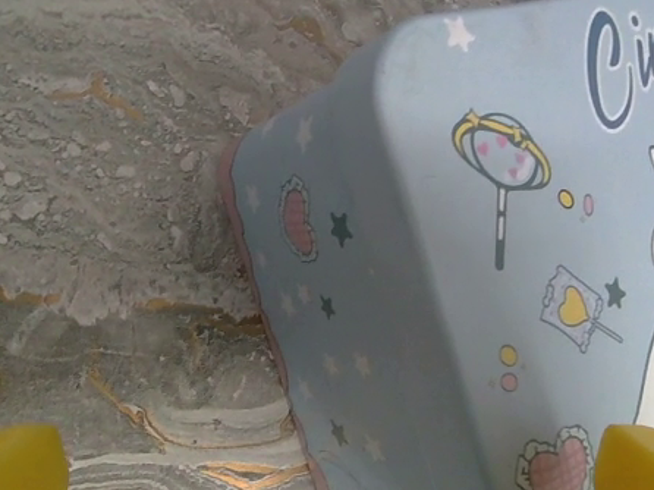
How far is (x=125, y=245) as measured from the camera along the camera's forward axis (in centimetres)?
13.7

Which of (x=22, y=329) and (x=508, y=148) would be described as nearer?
(x=508, y=148)

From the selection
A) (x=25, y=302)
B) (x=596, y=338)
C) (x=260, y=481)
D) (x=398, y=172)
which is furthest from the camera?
(x=260, y=481)

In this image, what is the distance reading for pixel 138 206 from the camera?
139 mm

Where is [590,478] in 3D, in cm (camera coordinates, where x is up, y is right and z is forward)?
(-4.1, 4.6, 10.1)

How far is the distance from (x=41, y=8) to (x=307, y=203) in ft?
0.264

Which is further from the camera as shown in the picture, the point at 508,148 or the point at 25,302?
the point at 25,302

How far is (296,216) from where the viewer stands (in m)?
0.115

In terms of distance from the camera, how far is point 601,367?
10.5 centimetres

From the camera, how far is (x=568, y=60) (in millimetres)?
105

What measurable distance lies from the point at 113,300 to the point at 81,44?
61 mm

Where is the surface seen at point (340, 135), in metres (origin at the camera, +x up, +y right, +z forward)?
(0.018, 0.002, 0.093)

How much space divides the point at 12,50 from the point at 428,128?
0.321 feet

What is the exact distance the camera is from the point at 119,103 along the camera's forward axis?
0.138m

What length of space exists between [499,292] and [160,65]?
101 millimetres

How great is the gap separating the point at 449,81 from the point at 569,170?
31mm

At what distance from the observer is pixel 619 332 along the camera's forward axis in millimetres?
109

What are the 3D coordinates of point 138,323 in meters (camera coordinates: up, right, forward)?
(-0.019, -0.045, 0.137)

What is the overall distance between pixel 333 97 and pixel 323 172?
0.045 ft

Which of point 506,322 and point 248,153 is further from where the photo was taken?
point 248,153

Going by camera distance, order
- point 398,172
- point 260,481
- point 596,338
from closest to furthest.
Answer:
point 398,172
point 596,338
point 260,481

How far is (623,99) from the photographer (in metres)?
0.114

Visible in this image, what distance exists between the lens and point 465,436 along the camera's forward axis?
0.293ft
